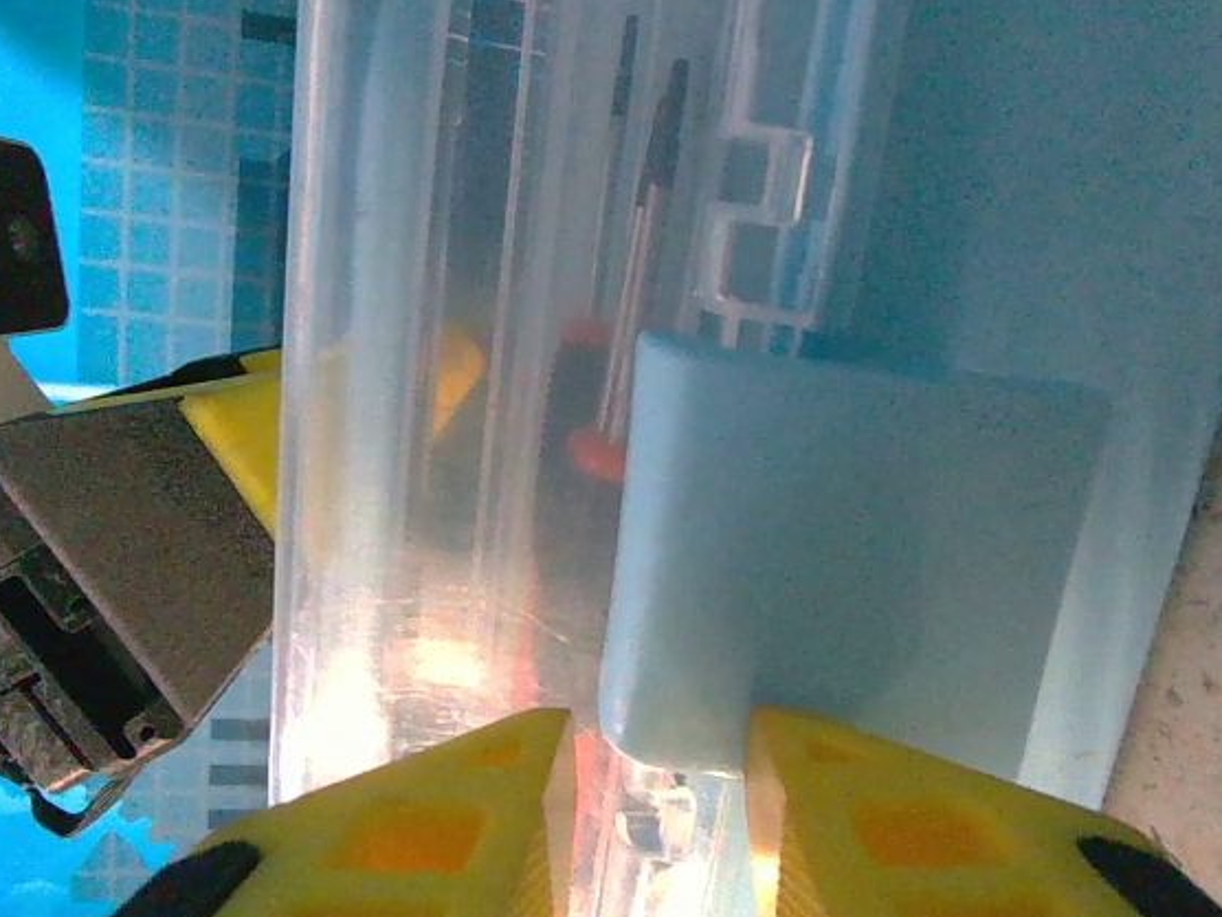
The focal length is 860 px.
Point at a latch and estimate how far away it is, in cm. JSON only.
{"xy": [845, 553], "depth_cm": 9.2}
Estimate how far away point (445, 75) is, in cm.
10.4
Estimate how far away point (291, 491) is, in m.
0.114
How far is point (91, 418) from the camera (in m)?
0.135
